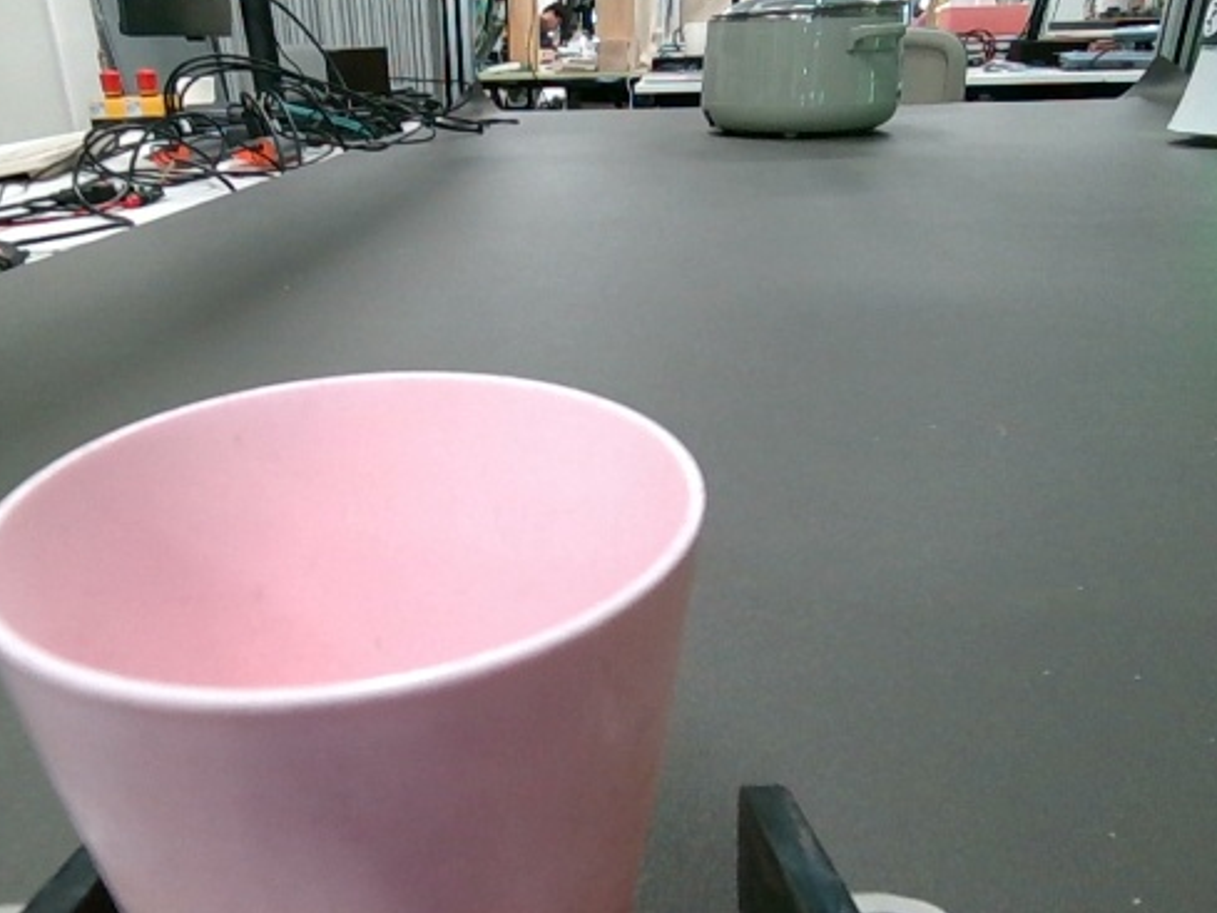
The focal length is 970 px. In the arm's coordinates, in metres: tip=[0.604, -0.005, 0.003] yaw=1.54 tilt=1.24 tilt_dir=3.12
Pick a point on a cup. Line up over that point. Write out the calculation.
Cup: pixel (342, 702)
Spot straight below the gripper: (464, 855)
Gap right in the image ~ 0.001 m
Gap up in the image ~ -0.065 m (measured parallel to the ground, though from here the point appears above the landing spot)
Image right, in the arm's axes = (cos(yaw), sin(yaw)) = (cos(1.54), sin(1.54)) = (0.031, 1.000)
Image up, in the arm's axes = (-sin(yaw), cos(yaw)) = (-1.000, 0.031)
Move = gap right * image right + gap up * image up = 0.001 * (0.031, 1.000) + (-0.065) * (-1.000, 0.031) = (0.065, -0.001) m
Goal = tip + move = (0.604, -0.005) + (0.065, -0.001) = (0.669, -0.006) m
Distance to move = sqrt(0.065**2 + (-0.001)**2) = 0.065 m
Lined up before the move (within 0.02 m)? 0.065 >= 0.02, so no
